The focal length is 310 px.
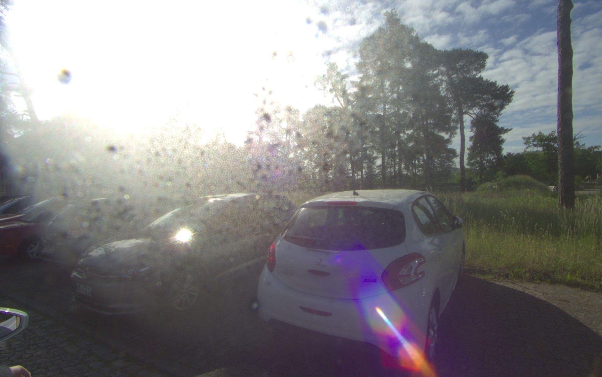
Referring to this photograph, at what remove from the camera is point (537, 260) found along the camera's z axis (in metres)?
5.09

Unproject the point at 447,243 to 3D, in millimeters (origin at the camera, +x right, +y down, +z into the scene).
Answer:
(1515, 484, 3189)

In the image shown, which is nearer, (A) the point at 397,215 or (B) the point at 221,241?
(A) the point at 397,215

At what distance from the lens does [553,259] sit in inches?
203

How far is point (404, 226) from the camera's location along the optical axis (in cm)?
263

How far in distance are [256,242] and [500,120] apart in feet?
150

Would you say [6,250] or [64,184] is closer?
[6,250]

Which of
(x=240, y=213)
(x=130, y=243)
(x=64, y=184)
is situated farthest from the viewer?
(x=64, y=184)

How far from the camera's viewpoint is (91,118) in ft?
56.1

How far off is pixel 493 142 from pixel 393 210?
43.2 metres

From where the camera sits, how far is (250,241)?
187 inches

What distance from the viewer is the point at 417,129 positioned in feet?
149

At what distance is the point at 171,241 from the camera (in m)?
4.08

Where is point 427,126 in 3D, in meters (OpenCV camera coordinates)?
(17.52, -8.95, 42.62)

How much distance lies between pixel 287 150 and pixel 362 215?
53786 millimetres

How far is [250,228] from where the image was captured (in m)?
4.93

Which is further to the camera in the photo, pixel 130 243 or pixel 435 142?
pixel 435 142

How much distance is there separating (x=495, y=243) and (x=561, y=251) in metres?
1.00

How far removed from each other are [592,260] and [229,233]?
582 centimetres

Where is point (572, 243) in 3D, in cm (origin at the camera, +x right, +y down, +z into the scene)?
(480, 83, 546)

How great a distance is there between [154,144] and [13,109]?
2071 cm

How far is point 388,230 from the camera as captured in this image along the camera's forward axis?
259cm

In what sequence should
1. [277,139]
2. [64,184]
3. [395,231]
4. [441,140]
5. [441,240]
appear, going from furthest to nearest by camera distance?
[64,184]
[277,139]
[441,140]
[441,240]
[395,231]
